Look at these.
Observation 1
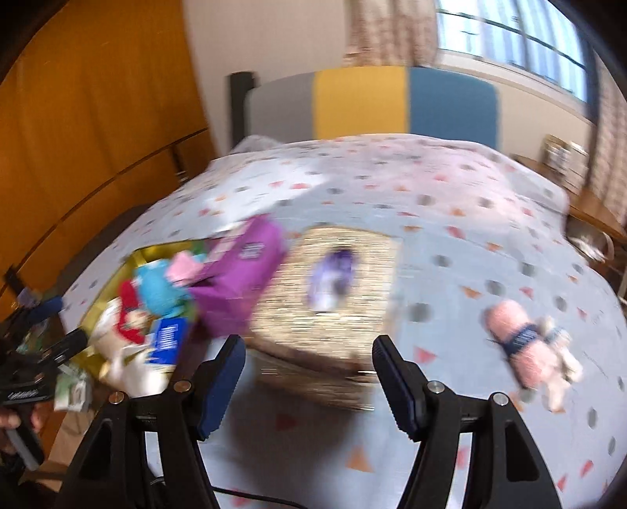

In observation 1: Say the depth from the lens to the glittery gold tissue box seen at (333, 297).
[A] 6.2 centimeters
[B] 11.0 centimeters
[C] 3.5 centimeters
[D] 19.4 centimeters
D
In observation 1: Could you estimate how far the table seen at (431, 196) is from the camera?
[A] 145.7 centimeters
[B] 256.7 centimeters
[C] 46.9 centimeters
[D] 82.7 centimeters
C
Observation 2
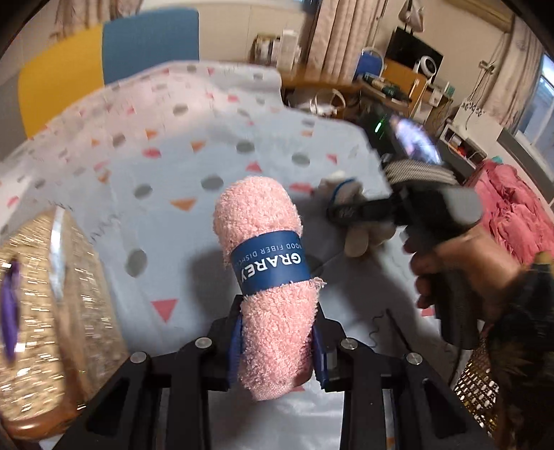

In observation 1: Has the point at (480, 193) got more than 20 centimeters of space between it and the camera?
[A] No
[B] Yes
B
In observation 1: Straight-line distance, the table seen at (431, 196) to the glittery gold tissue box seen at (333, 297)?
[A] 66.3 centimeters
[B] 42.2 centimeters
B
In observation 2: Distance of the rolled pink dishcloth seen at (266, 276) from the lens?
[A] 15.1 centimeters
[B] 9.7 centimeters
B
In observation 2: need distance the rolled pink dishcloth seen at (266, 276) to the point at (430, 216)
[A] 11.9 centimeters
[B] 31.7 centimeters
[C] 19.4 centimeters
A
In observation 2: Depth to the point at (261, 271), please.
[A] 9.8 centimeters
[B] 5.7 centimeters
A
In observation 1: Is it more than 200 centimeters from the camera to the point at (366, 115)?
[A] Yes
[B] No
B
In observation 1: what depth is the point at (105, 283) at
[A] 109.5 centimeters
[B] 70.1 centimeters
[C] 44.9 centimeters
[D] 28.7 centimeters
C
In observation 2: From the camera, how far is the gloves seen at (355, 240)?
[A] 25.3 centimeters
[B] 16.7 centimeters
A
